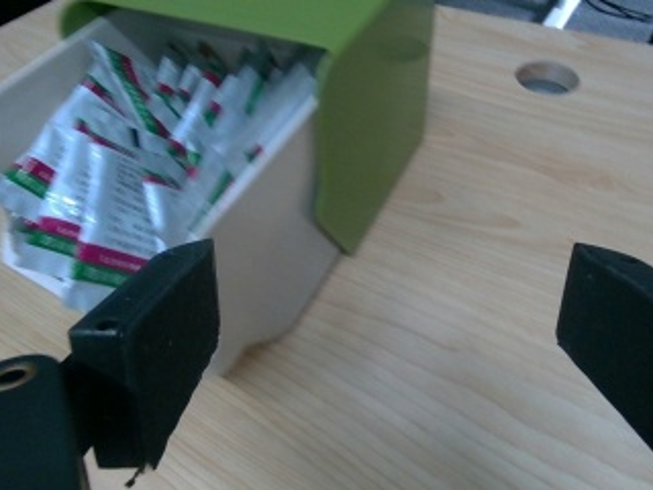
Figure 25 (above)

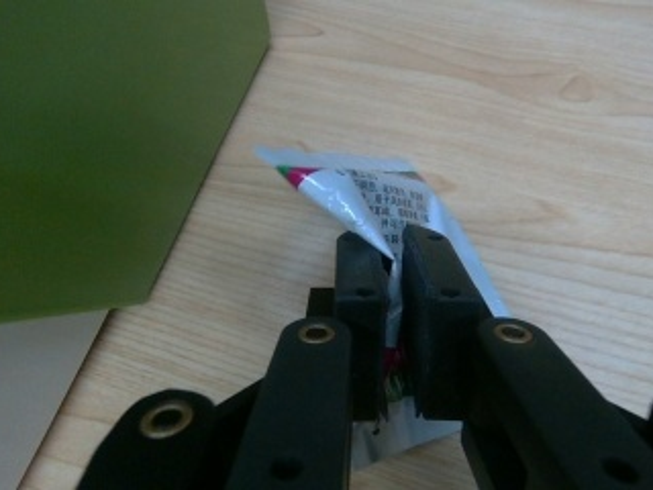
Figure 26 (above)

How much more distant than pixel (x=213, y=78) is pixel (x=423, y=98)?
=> approximately 0.9 in
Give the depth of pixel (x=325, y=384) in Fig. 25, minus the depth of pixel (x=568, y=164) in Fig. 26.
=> 2.7 in
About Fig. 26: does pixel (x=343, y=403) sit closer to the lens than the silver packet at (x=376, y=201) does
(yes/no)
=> yes
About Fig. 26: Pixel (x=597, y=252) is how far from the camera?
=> approximately 5.3 in
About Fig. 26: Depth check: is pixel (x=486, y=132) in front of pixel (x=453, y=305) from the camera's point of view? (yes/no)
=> no
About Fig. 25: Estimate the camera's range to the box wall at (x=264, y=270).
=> approximately 7.1 in
